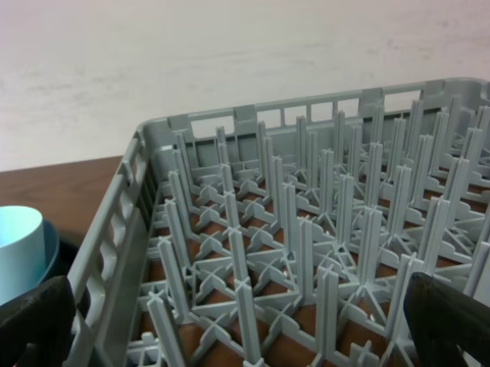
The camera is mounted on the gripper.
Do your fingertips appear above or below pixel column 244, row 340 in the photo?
above
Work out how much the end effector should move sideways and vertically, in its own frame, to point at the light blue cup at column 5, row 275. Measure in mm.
left by 190 and down by 110
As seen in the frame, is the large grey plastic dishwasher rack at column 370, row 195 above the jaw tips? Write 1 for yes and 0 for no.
1
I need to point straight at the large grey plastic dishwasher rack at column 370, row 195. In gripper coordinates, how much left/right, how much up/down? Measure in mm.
right by 148 and down by 96
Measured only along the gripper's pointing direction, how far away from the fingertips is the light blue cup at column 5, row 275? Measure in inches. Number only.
5.5
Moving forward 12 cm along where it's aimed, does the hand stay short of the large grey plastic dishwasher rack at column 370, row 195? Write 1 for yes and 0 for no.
1
